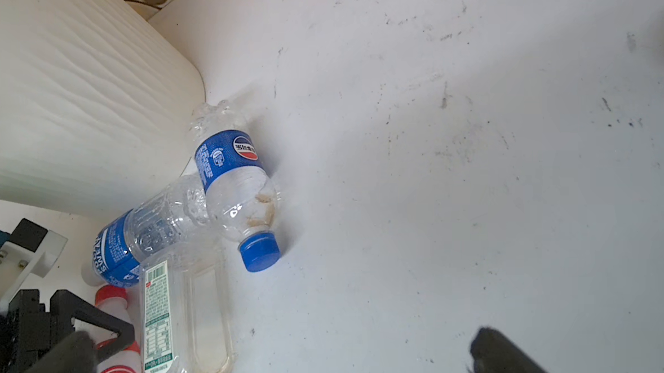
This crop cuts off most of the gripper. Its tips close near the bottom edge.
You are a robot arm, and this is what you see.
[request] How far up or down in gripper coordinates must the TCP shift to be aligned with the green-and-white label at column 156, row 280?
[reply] down by 15.1 cm
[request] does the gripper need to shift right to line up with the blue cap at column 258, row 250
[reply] no
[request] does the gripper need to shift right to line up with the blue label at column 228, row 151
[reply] no
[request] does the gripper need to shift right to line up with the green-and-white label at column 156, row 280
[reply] no
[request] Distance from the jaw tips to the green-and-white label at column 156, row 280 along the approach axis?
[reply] 16.9 cm
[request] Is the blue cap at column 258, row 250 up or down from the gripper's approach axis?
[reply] down
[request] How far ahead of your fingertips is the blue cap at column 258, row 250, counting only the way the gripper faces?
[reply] 16.8 cm
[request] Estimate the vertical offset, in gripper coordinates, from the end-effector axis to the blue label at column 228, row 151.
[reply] down by 7.0 cm
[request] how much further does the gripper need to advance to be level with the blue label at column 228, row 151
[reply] 23.1 cm
